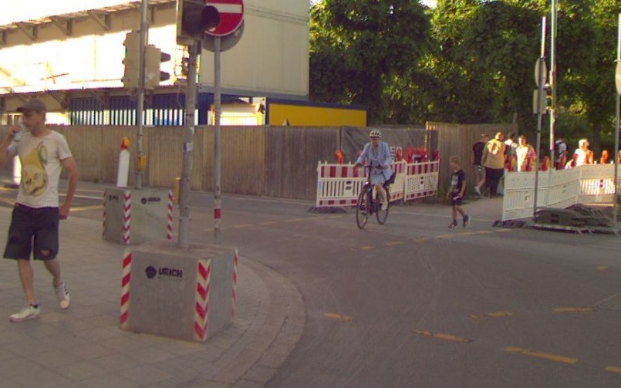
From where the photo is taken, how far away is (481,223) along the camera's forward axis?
15.4m

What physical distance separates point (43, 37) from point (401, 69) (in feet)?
48.4

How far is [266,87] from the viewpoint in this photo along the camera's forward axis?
90.5ft

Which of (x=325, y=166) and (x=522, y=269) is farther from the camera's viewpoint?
(x=325, y=166)

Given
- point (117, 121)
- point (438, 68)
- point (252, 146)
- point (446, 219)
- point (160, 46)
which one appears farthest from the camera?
point (438, 68)

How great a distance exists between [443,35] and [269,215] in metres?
24.0

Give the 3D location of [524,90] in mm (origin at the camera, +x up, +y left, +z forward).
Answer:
(3524, -7392, 27830)

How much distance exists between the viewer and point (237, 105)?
79.0 feet

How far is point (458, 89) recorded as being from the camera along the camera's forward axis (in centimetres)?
3737

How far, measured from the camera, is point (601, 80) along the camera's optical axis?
34.1 metres

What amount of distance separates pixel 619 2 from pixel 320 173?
69.8ft

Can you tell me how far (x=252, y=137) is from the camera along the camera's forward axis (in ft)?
73.3

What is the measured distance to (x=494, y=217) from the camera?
16.8 meters

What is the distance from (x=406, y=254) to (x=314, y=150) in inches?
426

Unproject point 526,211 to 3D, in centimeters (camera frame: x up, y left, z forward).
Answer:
(-31, -430, 1630)

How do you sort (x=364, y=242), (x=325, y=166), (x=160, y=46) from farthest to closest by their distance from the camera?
(x=325, y=166) → (x=364, y=242) → (x=160, y=46)

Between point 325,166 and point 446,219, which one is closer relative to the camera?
point 446,219

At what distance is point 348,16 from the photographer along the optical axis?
32525 mm

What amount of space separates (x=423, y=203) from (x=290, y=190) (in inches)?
143

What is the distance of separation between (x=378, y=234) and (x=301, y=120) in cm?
1245

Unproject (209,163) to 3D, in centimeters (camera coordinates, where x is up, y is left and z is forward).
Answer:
(89, 311, 2331)

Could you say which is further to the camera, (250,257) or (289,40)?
(289,40)

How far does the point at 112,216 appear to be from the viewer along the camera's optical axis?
10918 millimetres
